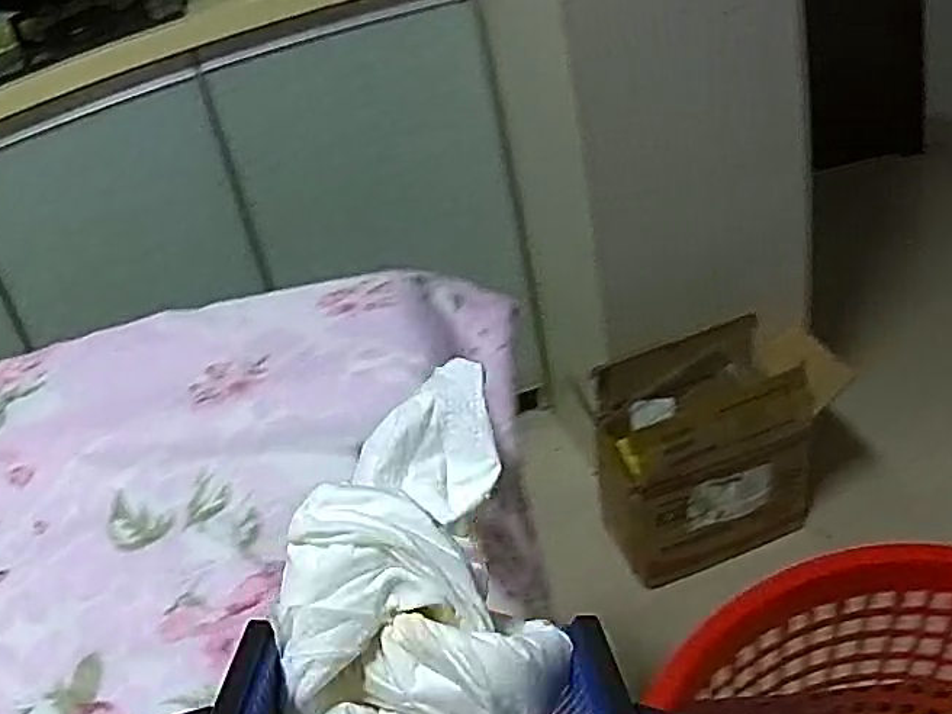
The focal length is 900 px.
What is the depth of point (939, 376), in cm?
134.4
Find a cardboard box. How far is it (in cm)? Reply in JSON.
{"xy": [708, 444], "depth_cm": 104.3}
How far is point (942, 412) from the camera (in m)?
1.273
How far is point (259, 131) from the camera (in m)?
1.121
